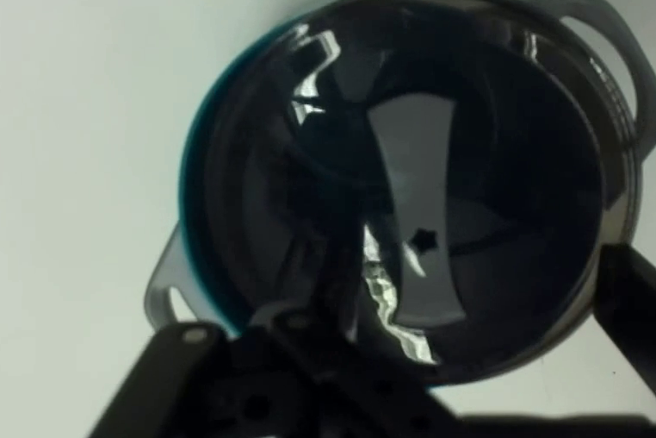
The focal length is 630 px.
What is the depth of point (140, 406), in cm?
9.6
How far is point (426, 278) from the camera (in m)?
0.16
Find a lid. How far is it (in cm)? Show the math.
Location: (399, 182)
Endpoints: (200, 116), (608, 226)
Span in the image = sqrt((608 - 200)**2 + (226 - 116)**2) = 423 px
True span ~ 10.7 cm
Depth = focal length * true span / span in the image = 630 * 10.7 / 423 = 15.9 cm
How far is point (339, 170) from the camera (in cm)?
15.5
